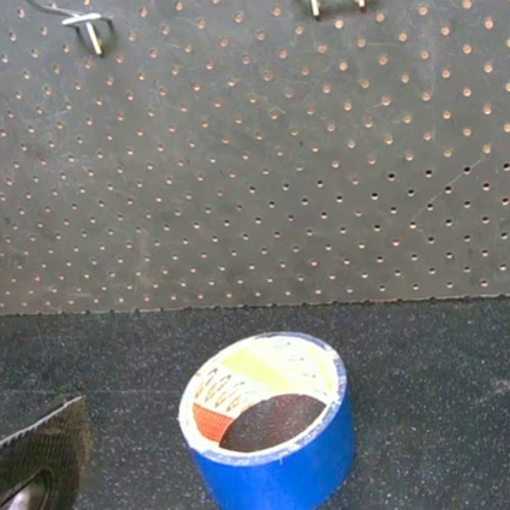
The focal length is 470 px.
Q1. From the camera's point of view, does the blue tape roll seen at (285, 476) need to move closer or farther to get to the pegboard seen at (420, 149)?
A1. Farther

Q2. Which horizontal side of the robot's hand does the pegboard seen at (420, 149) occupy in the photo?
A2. Right

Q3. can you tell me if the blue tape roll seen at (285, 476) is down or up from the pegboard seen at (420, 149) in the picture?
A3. Down

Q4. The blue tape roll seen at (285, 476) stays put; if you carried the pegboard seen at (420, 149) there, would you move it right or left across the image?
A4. Left

